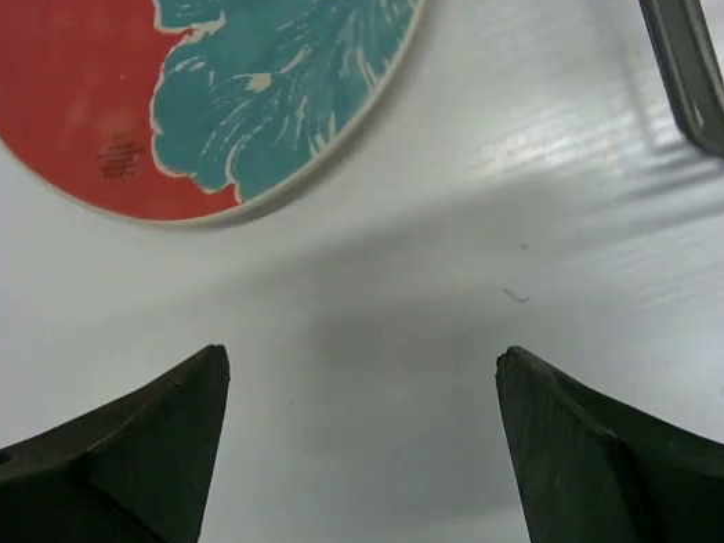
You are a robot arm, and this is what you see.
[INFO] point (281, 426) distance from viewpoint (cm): 23
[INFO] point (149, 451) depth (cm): 10
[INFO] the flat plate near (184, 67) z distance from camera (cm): 22
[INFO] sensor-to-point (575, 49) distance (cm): 18
